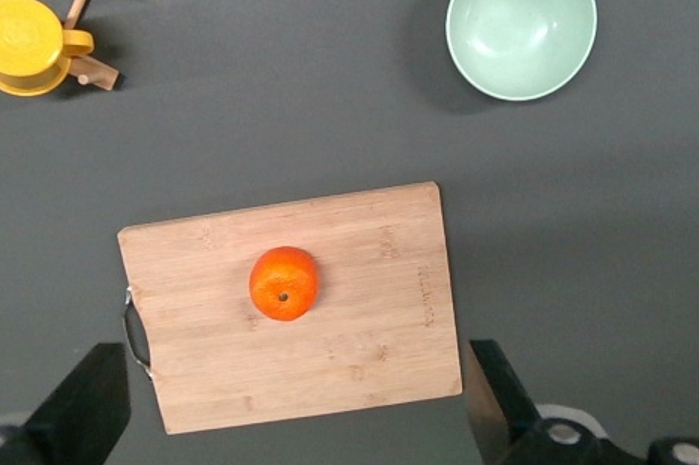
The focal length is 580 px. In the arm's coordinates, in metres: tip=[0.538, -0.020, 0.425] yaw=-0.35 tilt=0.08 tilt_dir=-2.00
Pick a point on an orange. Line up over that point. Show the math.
Orange: pixel (282, 281)
Spot straight below the gripper: (328, 149)
Offset right in the picture: about -0.045 m
Offset up in the picture: about -0.114 m
Picture right, in the arm's axes = (cos(yaw), sin(yaw)) = (cos(-0.35), sin(-0.35)) = (0.939, -0.343)
Picture up, in the arm's axes = (-sin(yaw), cos(yaw)) = (0.343, 0.939)
Move = offset right * picture right + offset up * picture up = -0.045 * (0.939, -0.343) + (-0.114) * (0.343, 0.939) = (-0.081, -0.092) m
Goal = tip + move = (0.538, -0.020) + (-0.081, -0.092) = (0.457, -0.112) m
Distance to move = sqrt((-0.081)^2 + (-0.092)^2) = 0.123 m
Lined up before the move (within 0.02 m)? 0.123 >= 0.02, so no
